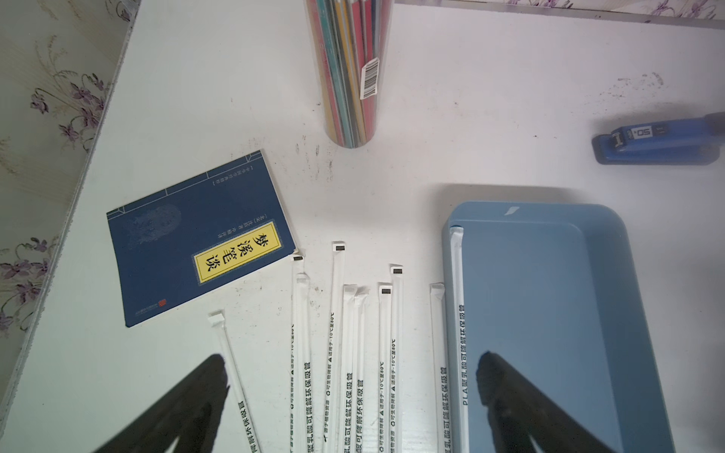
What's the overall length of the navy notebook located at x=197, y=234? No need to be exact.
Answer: 7 inches
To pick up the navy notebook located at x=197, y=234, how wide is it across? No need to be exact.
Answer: 5 inches
